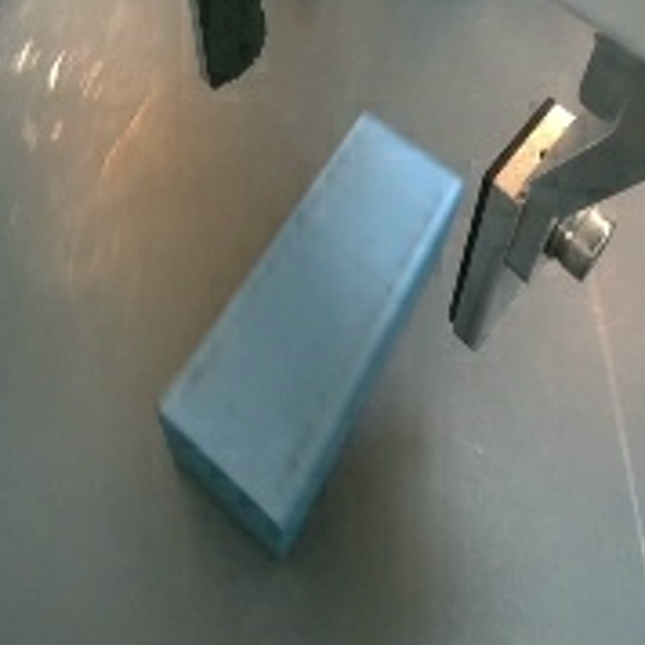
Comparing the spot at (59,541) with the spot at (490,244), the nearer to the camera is the spot at (490,244).
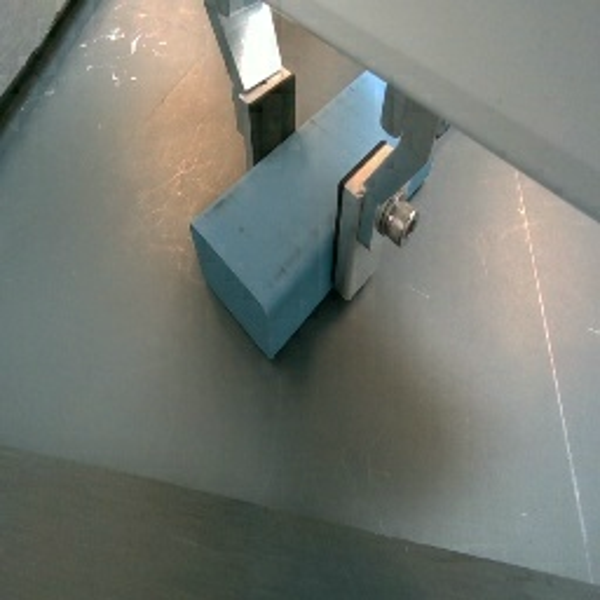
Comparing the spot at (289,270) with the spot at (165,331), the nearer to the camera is the spot at (289,270).
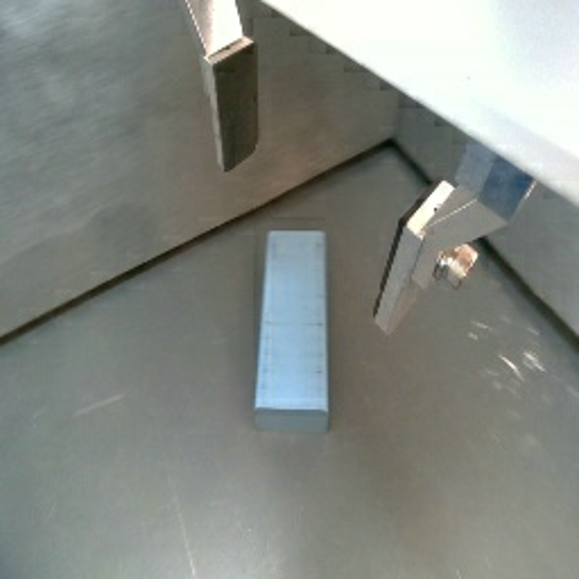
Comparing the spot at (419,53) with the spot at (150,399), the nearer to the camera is the spot at (419,53).
